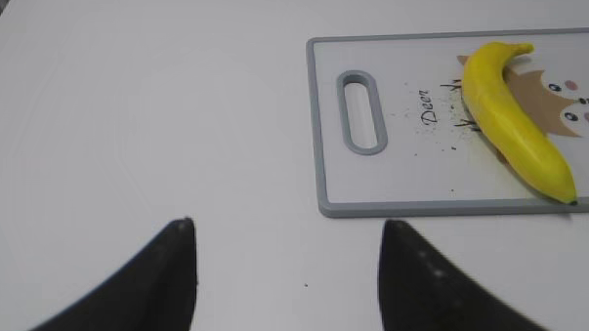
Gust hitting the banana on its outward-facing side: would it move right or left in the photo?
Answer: left
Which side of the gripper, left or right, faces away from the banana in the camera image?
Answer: left
